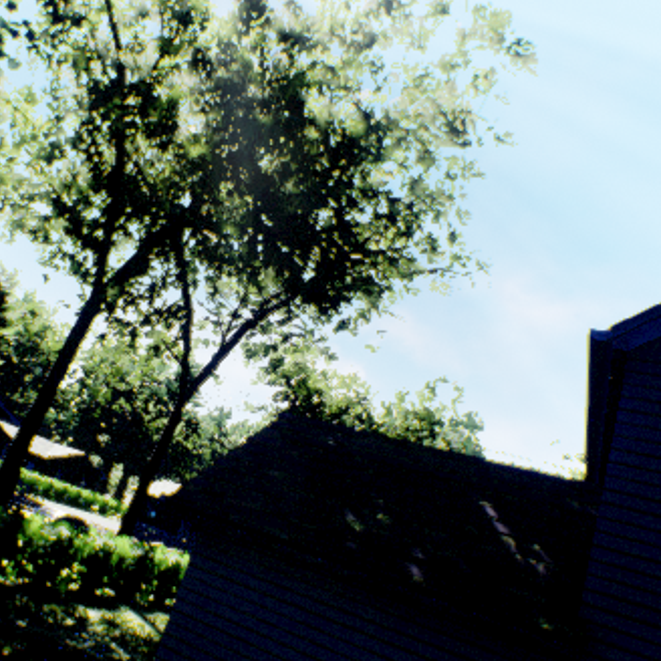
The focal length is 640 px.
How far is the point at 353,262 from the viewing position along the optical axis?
27.0m

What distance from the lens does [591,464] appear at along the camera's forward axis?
1313 centimetres

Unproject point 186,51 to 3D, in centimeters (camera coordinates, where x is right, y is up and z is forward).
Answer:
(-437, 819, 1894)

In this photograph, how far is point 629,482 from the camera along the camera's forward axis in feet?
26.2

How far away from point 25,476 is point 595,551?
6954 centimetres

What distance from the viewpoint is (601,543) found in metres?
7.78

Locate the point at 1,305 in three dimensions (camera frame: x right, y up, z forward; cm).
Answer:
(-2462, 189, 4495)

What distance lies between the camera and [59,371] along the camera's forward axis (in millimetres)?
23756

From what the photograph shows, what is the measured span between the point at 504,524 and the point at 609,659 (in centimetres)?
225

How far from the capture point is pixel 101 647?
44.6 ft

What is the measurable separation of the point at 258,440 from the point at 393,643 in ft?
14.8

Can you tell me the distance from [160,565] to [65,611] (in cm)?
750

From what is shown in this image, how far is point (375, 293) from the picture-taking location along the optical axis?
89.6ft

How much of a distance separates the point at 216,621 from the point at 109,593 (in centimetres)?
1414

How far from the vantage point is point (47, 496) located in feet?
225

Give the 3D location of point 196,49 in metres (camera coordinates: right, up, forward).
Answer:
(-4.16, 8.40, 19.35)

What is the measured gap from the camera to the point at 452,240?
1051 inches
